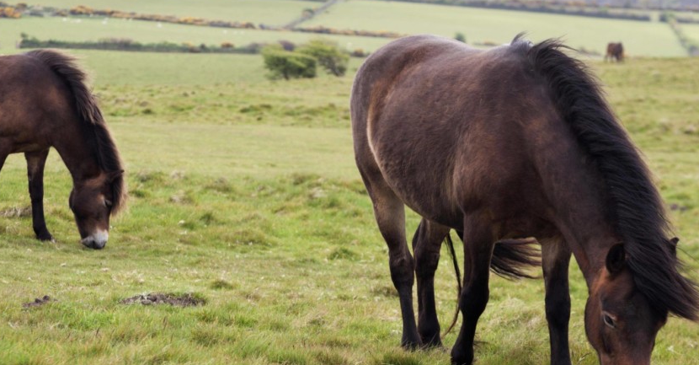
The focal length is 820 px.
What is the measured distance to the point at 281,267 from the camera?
1267cm

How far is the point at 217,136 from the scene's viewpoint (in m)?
26.9

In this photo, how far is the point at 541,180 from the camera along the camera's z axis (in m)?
6.00

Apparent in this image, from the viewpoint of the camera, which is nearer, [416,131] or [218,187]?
[416,131]

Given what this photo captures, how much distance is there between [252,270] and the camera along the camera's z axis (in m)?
11.9

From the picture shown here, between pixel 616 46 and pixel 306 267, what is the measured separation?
57.9m

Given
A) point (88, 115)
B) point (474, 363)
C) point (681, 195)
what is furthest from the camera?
point (681, 195)

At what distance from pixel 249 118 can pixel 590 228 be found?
2756 centimetres

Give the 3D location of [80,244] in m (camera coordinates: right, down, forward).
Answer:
(-4.11, 0.94, 12.29)

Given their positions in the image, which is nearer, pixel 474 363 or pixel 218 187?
pixel 474 363

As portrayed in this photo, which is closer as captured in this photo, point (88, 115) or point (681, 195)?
point (88, 115)

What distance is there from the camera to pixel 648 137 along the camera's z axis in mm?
33139

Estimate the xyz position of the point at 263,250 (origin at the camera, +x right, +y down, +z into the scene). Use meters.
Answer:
(-1.48, 1.17, 13.98)

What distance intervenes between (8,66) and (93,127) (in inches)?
66.1

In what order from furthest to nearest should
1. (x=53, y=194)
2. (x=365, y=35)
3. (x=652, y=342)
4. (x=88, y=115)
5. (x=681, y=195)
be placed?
(x=365, y=35) → (x=681, y=195) → (x=53, y=194) → (x=88, y=115) → (x=652, y=342)

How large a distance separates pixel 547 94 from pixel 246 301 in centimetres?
418

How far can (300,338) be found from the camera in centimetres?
679

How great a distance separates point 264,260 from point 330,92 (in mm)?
31239

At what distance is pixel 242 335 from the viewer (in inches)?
250

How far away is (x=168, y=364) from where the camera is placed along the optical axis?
493cm

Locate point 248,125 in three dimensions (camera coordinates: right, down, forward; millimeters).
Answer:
(-3866, -2181, 30929)

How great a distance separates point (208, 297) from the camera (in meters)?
8.44

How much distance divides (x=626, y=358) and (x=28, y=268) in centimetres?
729
